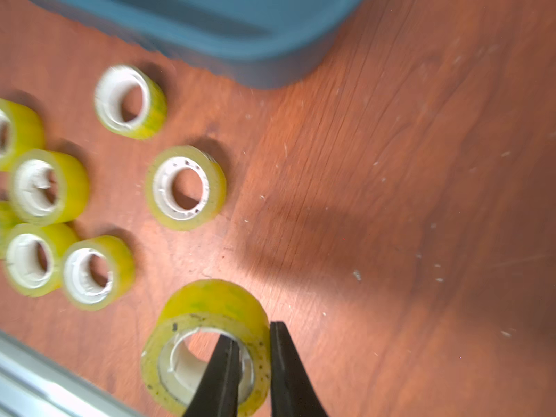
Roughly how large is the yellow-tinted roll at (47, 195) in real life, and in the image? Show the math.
Physical size ≈ 4.7 cm
Endpoints: (43, 225), (53, 151)
Size in pixels = √((53 − 43)² + (225 − 151)²) = 75 px
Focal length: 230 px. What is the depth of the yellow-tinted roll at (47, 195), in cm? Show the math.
Distance = focal length × physical size ÷ size in pixels = 230 × 4.7 ÷ 75 = 14.4 cm
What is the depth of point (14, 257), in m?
0.16
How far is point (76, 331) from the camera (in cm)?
17.8
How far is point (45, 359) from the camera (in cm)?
18.5
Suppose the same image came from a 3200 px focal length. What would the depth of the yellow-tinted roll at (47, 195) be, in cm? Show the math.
Distance = focal length × physical size ÷ size in pixels = 3200 × 4.7 ÷ 75 = 200.5 cm
